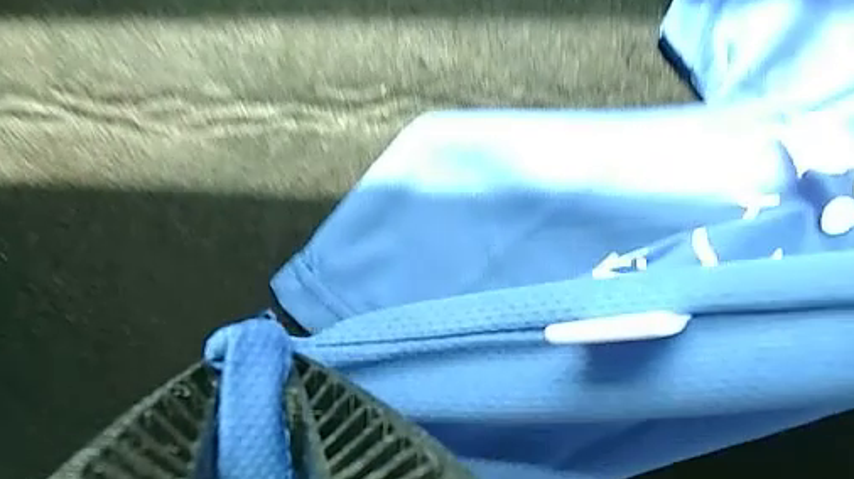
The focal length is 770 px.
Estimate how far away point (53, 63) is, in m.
0.310
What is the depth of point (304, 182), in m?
0.299
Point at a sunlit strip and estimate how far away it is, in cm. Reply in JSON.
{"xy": [233, 105], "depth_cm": 30.0}
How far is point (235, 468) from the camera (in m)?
0.118
